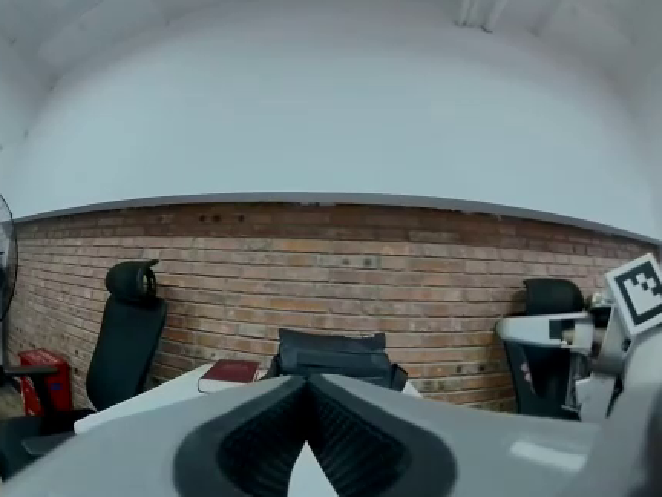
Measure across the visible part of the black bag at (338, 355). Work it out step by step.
Actual size ≈ 31.0 cm
Edge pixels: (277, 349), (393, 362)
Apparent size = √((393 - 277)² + (362 - 349)²) = 117 px
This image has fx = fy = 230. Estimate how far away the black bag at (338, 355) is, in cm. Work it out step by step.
Depth = focal length · actual size / apparent size = 230 · 31.0 / 117 = 60.9 cm
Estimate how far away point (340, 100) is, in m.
0.841
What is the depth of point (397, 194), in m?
0.763
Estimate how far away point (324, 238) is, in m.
0.910
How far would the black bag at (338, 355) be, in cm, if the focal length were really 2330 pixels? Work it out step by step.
Depth = focal length · actual size / apparent size = 2330 · 31.0 / 117 = 617.4 cm
